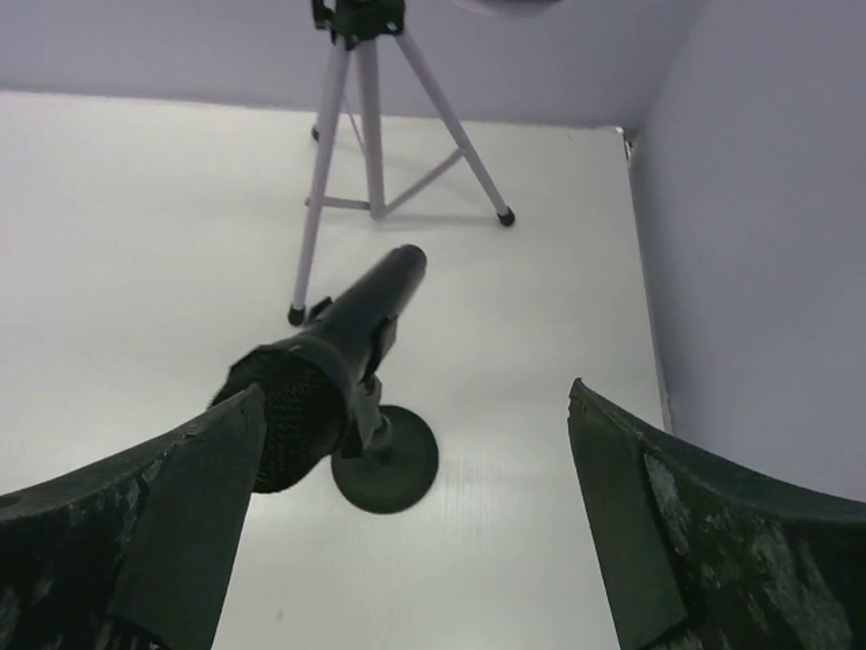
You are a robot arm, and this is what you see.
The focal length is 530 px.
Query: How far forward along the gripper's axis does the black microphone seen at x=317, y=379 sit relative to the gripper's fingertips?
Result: Roughly 2.9 cm.
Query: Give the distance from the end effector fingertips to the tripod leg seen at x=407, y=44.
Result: Roughly 37.2 cm.
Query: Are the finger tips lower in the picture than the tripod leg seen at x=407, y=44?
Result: Yes.
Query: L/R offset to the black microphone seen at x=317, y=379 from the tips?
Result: Left: 3.7 cm.
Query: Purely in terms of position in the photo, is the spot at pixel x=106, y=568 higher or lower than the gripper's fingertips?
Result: Lower.
